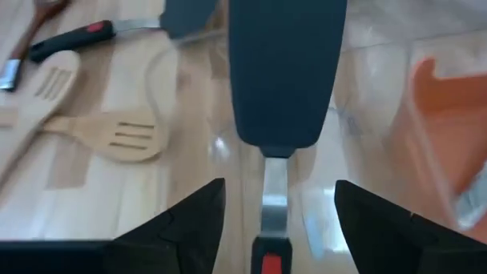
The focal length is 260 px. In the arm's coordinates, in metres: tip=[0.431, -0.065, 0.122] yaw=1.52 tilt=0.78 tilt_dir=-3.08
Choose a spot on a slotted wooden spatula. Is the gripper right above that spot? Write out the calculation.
Slotted wooden spatula: pixel (54, 79)
Where the gripper would land: (285, 216)
Offset right in the image: about -0.264 m
Offset up in the image: about 0.167 m
Image right, in the arm's axes = (cos(yaw), sin(yaw)) = (cos(1.52), sin(1.52)) = (0.051, 0.999)
Image up, in the arm's axes = (-sin(yaw), cos(yaw)) = (-0.999, 0.051)
Move = offset right * image right + offset up * image up = -0.264 * (0.051, 0.999) + 0.167 * (-0.999, 0.051) = (-0.180, -0.255) m
Target = tip + move = (0.431, -0.065) + (-0.180, -0.255) = (0.251, -0.320) m
Distance to move = sqrt((-0.180)^2 + (-0.255)^2) = 0.312 m
Lined up (within 0.02 m)? 0.312 >= 0.02, so no
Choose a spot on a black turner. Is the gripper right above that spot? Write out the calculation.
Black turner: pixel (285, 33)
Where the gripper would land: (285, 216)
Offset right in the image: about 0.007 m
Offset up in the image: about 0.107 m
Image right, in the arm's axes = (cos(yaw), sin(yaw)) = (cos(1.52), sin(1.52)) = (0.051, 0.999)
Image up, in the arm's axes = (-sin(yaw), cos(yaw)) = (-0.999, 0.051)
Move = offset right * image right + offset up * image up = 0.007 * (0.051, 0.999) + 0.107 * (-0.999, 0.051) = (-0.107, 0.012) m
Target = tip + move = (0.431, -0.065) + (-0.107, 0.012) = (0.324, -0.053) m
Distance to move = sqrt((-0.107)^2 + 0.012^2) = 0.108 m
Lined up (within 0.02 m)? 0.108 >= 0.02, so no
